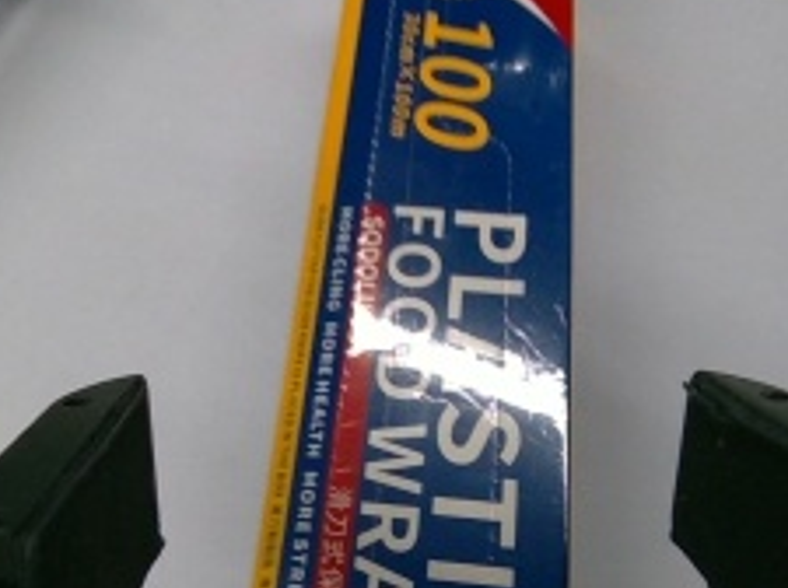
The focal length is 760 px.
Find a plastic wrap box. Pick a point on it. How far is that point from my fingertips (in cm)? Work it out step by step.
Where the fingertips would meet: pixel (412, 411), depth ≈ 11.2 cm
Plastic wrap box: pixel (436, 383), depth ≈ 13.6 cm
Ahead = object depth - fingertip depth = 13.6 - 11.2 = 2.4 cm
Right of the fingertips ≈ 0.6 cm
Down from the fingertips ≈ -0.4 cm
Distance = sqrt(ahead^2 + right^2 + down^2) = sqrt(2.4^2 + 0.6^2 + (-0.4)^2) = 2.5 cm
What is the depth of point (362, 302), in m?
0.14
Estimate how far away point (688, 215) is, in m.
0.21
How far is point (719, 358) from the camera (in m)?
0.19
